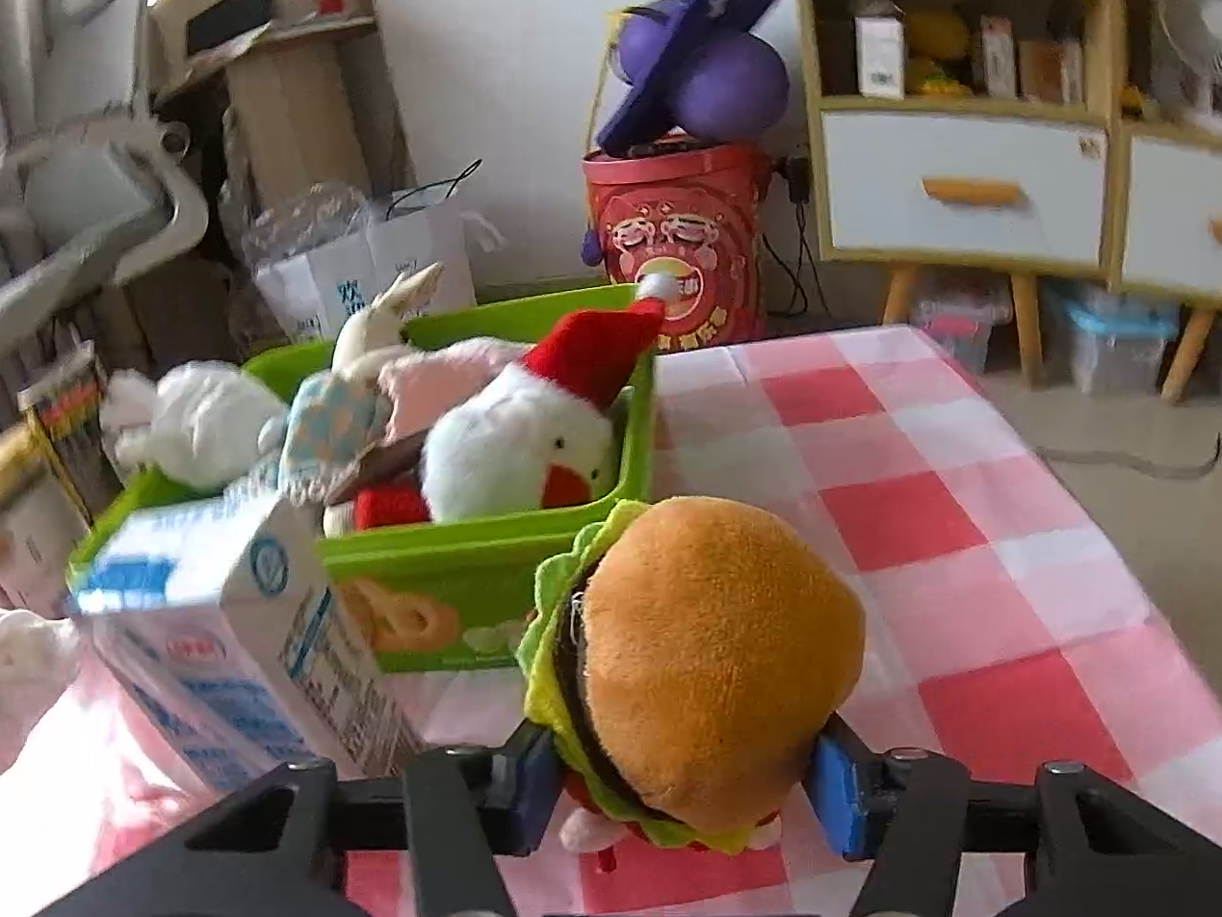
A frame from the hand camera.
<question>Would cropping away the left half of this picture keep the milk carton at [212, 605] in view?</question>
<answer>no</answer>
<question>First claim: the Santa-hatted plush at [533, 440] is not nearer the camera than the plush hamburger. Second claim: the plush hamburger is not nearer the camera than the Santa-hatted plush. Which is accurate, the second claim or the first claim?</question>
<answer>the first claim</answer>
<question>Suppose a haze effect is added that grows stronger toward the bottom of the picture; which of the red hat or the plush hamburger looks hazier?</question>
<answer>the plush hamburger</answer>
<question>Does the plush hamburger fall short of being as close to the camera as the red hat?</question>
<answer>no</answer>
